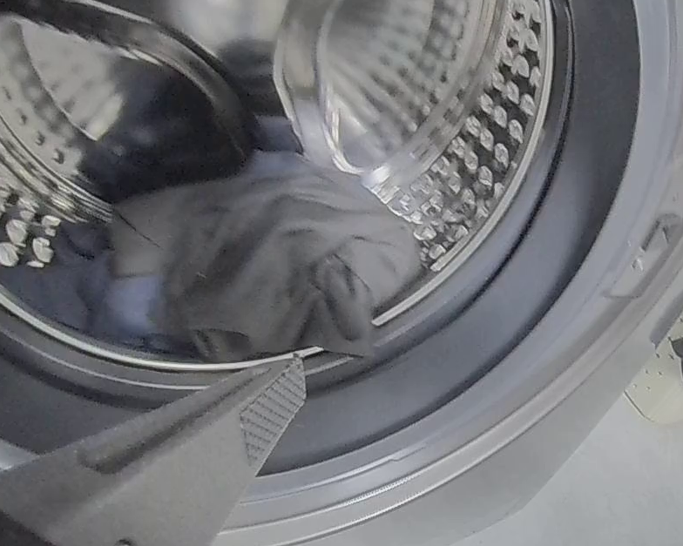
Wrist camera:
- Who's farther from the camera here, the point at (408, 383) or the point at (227, 401)?
- For the point at (408, 383) versus the point at (227, 401), the deeper object is the point at (408, 383).
- Could you work out the distance between the point at (404, 508) and the point at (440, 536)?
- The point at (404, 508) and the point at (440, 536) are 168 mm apart.
- how far away is the point at (634, 475) from the camera in this shot
- The point at (634, 475) lies at roughly 575 mm from the camera.
- Which would the camera see as farther away: the point at (359, 378) or the point at (404, 508)?
- Of the two, the point at (359, 378) and the point at (404, 508), the farther is the point at (404, 508).
